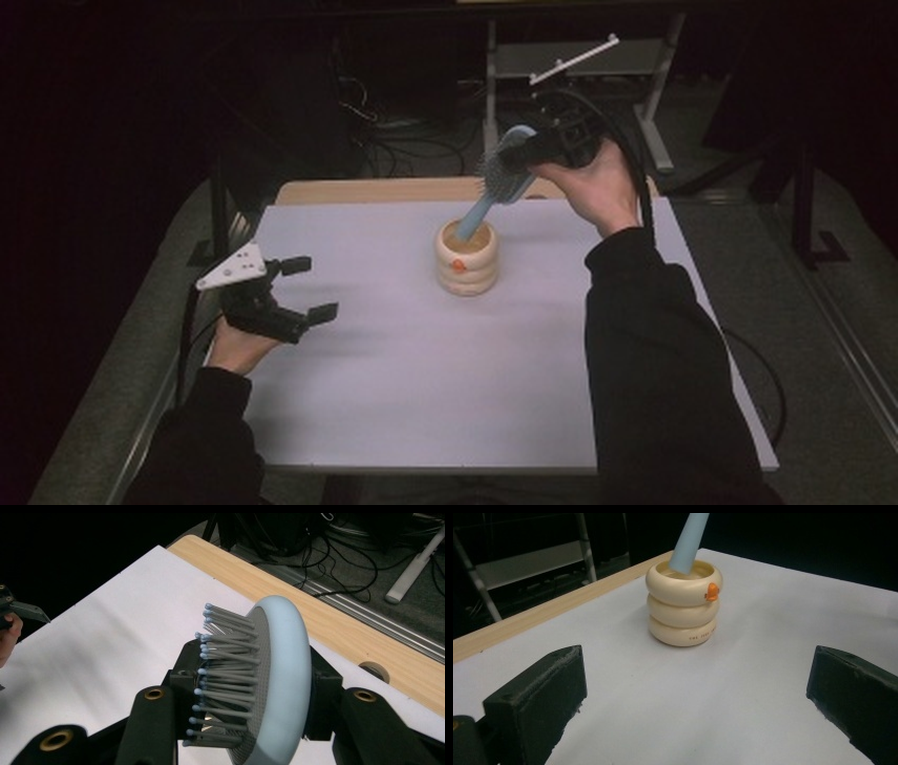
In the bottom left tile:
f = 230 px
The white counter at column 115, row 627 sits 18 inches from the camera.
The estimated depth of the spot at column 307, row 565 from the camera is 56 inches.
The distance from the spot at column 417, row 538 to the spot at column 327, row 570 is 22 inches.
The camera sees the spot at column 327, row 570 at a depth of 55 inches.
